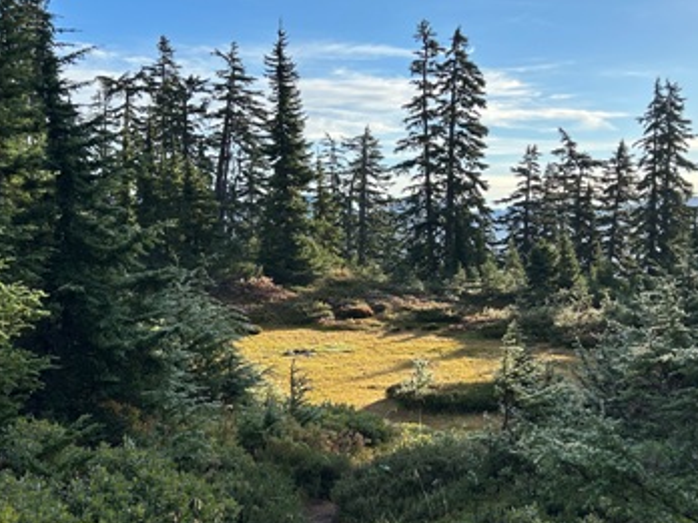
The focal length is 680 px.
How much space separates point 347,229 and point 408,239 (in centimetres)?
1700

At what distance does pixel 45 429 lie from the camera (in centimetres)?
951

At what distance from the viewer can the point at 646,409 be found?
11285mm

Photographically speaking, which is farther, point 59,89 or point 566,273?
point 566,273

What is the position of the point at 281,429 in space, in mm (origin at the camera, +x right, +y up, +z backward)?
(-1423, -3568, -14207)

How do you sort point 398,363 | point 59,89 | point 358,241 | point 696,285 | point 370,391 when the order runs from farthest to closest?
point 358,241, point 398,363, point 370,391, point 696,285, point 59,89

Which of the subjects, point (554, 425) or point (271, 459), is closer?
point (554, 425)

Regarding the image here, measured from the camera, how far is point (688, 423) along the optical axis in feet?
27.6

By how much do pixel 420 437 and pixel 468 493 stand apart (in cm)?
479

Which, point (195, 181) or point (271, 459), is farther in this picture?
point (195, 181)

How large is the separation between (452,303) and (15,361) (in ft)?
103

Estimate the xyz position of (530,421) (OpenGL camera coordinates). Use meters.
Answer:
(3.42, -3.04, -12.80)

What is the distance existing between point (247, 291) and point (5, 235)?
25549 millimetres

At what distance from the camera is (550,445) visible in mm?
7089

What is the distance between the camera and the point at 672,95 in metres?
44.3

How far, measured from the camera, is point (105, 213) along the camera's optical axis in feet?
41.9

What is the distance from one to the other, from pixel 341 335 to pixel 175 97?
1062 inches

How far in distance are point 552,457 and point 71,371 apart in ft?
29.0

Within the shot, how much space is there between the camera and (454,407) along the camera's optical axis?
20.3 metres

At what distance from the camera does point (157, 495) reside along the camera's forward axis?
850cm

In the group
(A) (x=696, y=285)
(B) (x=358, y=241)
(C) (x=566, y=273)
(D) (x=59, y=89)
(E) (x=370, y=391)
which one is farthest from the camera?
(B) (x=358, y=241)

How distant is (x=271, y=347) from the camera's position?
96.1 ft

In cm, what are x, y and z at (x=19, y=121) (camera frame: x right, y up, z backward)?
(-632, 267, -1305)
